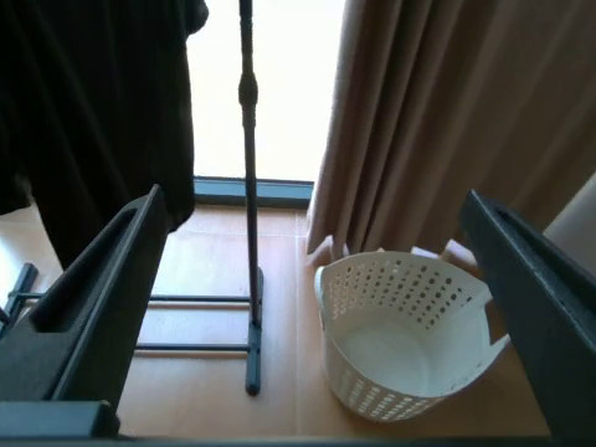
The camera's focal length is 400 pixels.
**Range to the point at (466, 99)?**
37.5 in

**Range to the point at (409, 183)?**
45.9 in

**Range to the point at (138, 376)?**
42.4 in

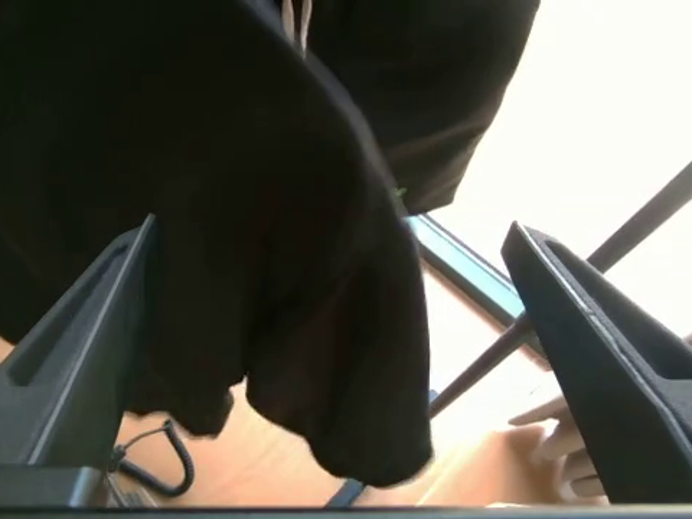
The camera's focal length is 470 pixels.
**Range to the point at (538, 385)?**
47.8 in

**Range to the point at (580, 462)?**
42.4 in

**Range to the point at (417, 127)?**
21.4 in

